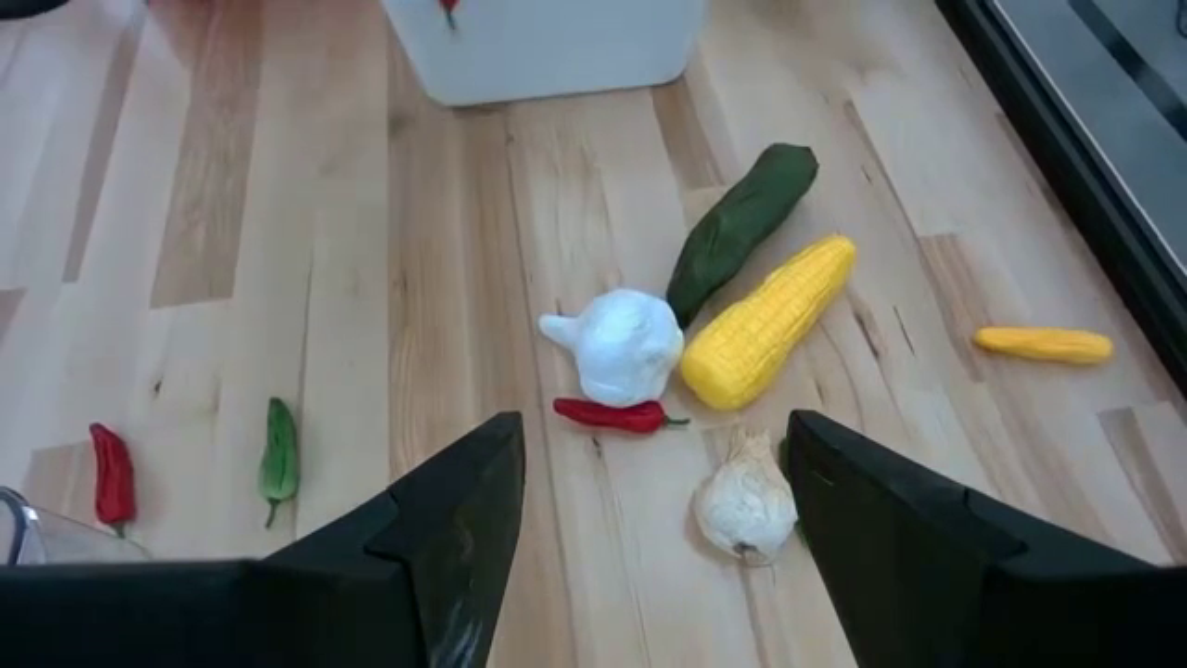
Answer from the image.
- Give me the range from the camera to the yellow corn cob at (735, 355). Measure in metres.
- I'd say 0.281 metres.
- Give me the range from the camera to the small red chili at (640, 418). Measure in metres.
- I'd say 0.290 metres.
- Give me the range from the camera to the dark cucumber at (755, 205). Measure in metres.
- I'd say 0.324 metres.
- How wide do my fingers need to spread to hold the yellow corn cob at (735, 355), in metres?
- Best guess: 0.032 metres.
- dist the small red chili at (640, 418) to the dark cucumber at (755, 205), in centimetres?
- Close to 13.2 centimetres.
